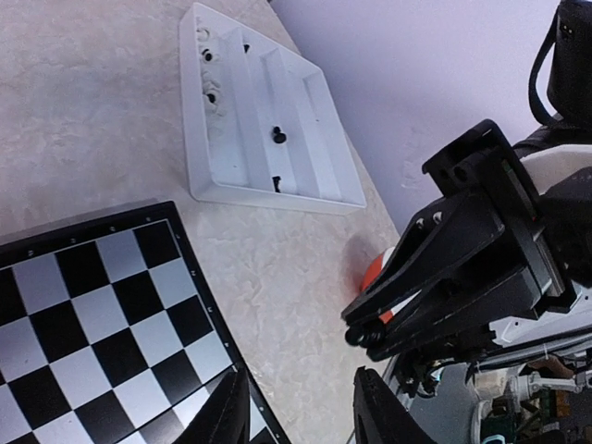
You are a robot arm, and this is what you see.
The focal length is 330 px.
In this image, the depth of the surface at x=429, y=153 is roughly 0.610 m.
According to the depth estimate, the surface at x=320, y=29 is 0.624 m from the camera.
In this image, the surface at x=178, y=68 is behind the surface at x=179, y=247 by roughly 0.084 m.
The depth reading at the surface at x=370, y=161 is 0.681 m.
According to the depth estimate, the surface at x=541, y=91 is 0.443 m from the camera.
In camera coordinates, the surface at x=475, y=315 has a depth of 0.124 m.
